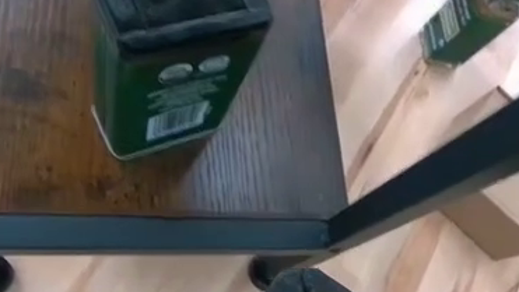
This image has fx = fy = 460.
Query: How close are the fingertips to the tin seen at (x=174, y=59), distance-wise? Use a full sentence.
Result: The separation between the fingertips and the tin measures 3.7 inches.
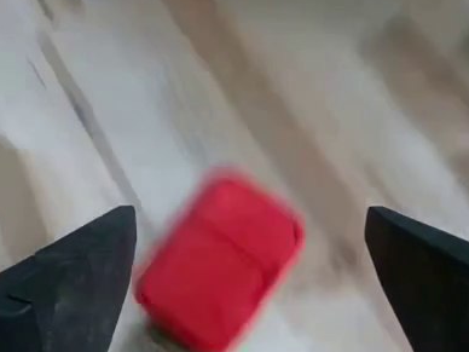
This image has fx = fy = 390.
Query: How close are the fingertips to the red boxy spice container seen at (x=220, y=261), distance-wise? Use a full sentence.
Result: The separation between the fingertips and the red boxy spice container measures 2.0 inches.
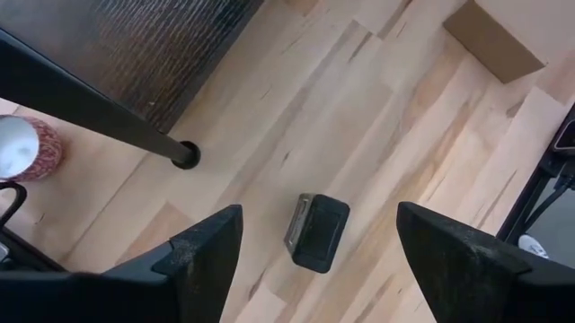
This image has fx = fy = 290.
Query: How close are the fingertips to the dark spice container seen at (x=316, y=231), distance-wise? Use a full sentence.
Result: The separation between the fingertips and the dark spice container measures 4.8 inches.
